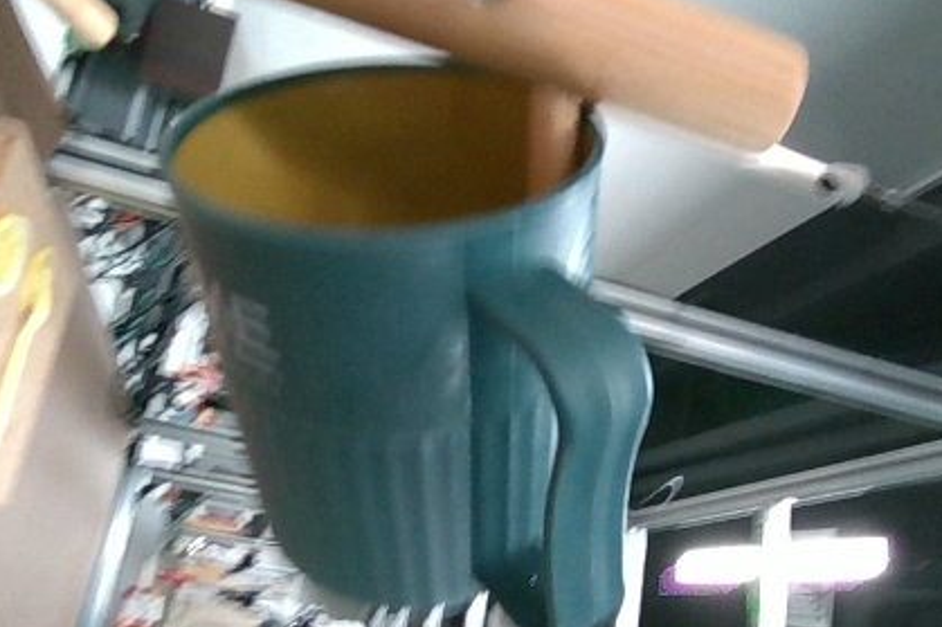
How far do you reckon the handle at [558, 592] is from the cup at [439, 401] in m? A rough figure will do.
0.04 meters

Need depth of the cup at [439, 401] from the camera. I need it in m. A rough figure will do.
0.16 meters

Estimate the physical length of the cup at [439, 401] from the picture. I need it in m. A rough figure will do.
0.12 meters

